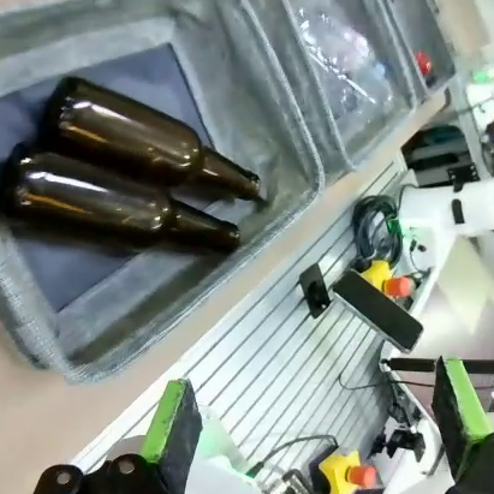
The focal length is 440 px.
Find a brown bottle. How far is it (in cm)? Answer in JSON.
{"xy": [94, 123], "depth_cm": 27.0}
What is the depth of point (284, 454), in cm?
64.7
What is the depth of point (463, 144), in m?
2.067
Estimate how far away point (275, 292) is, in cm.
67.6
